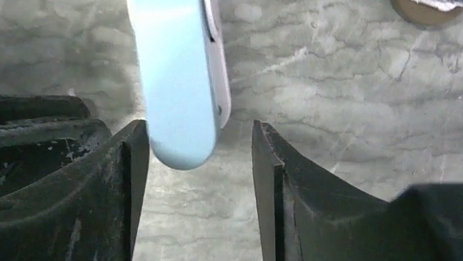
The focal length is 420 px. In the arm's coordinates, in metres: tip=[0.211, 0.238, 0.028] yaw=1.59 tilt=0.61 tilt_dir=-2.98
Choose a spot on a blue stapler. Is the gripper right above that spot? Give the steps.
Blue stapler: at (173, 11)
Going straight down, the gripper lands at: (200, 132)
Offset right in the picture ≈ -0.005 m
Offset up in the picture ≈ 0.044 m
Picture right, in the arm's axes = (cos(yaw), sin(yaw)) = (cos(1.59), sin(1.59)) = (-0.019, 1.000)
Picture up, in the arm's axes = (-sin(yaw), cos(yaw)) = (-1.000, -0.019)
Move = offset right * picture right + offset up * picture up = -0.005 * (-0.019, 1.000) + 0.044 * (-1.000, -0.019) = (-0.044, -0.006) m
Target = tip + move = (0.211, 0.238) + (-0.044, -0.006) = (0.167, 0.232) m
Length of the move = sqrt((-0.044)^2 + (-0.006)^2) = 0.044 m
Lined up (within 0.02 m)? 0.044 >= 0.02, so no
